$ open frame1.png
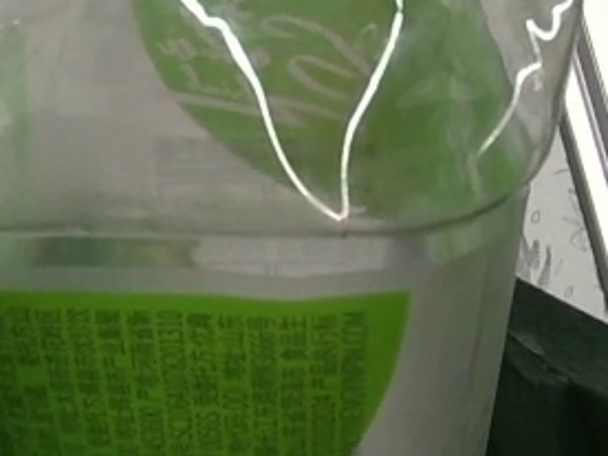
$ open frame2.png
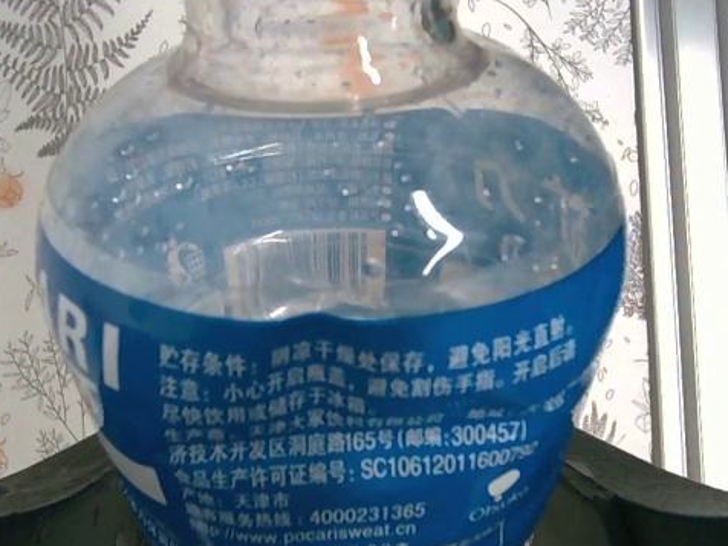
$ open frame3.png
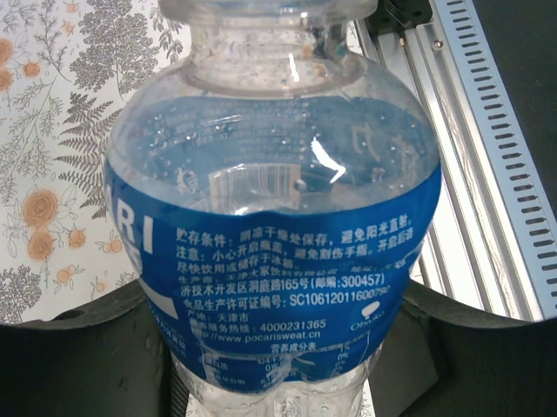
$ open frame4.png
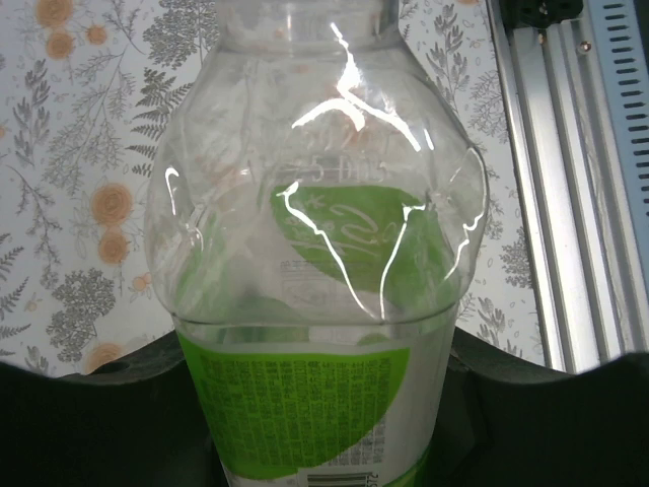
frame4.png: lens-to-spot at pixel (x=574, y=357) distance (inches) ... 13
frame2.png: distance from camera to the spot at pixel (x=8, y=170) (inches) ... 12
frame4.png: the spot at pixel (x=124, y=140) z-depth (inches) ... 15
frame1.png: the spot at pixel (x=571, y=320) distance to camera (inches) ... 4
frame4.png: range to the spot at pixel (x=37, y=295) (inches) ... 14
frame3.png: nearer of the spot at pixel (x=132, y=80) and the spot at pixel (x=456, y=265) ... spot at pixel (x=456, y=265)
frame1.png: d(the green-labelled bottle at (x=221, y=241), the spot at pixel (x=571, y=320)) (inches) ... 2
